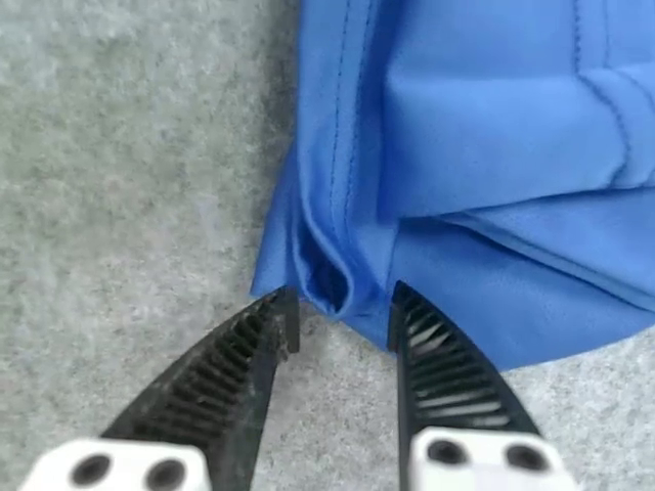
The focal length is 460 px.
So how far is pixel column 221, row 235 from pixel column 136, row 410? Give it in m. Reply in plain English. Somewhere around 0.063 m.
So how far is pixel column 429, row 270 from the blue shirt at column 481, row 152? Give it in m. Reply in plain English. Somewhere around 0.042 m.
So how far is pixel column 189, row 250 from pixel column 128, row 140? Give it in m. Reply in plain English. Somewhere around 0.035 m.
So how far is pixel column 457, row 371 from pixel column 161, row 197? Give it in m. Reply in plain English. Somewhere around 0.091 m.
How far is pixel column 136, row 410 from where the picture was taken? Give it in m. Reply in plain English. Looks like 0.086 m.
